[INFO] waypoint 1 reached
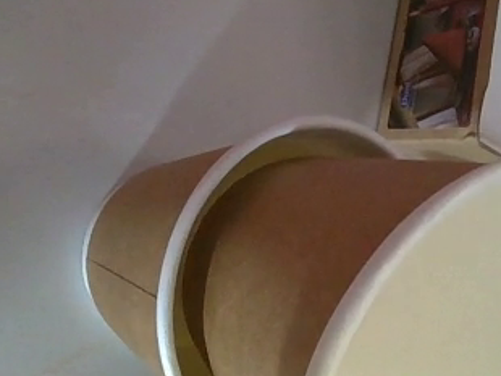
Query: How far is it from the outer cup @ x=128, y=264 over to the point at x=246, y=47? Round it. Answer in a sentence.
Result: The Euclidean distance from the outer cup @ x=128, y=264 to the point at x=246, y=47 measures 12 cm.
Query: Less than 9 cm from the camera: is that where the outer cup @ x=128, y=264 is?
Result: No
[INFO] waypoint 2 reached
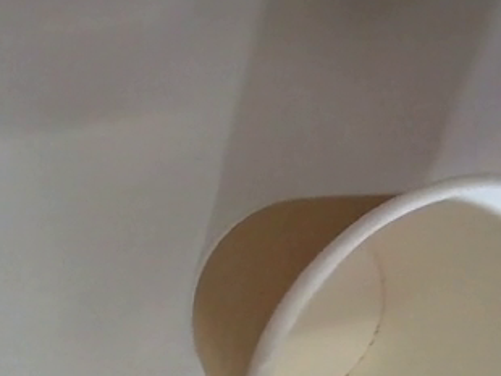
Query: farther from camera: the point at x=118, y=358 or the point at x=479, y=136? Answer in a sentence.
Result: Between the point at x=118, y=358 and the point at x=479, y=136, the object deeper in the scene is the point at x=479, y=136.
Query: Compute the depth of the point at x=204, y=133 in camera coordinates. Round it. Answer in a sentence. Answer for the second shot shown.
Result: The distance from the camera to the point at x=204, y=133 is 18 cm.
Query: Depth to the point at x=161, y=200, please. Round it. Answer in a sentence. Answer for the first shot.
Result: The depth at the point at x=161, y=200 is 16 cm.
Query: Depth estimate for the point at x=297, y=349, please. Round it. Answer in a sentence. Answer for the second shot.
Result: The z-distance from the camera to the point at x=297, y=349 is 20 cm.
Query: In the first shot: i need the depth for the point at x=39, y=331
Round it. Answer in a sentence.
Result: The depth of the point at x=39, y=331 is 21 cm.
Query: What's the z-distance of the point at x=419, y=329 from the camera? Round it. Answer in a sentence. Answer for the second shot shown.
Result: From the lens, the point at x=419, y=329 is about 19 cm away.
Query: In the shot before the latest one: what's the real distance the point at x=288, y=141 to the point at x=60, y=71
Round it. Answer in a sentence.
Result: Measured in 3D, the distance from the point at x=288, y=141 to the point at x=60, y=71 is 10 cm.
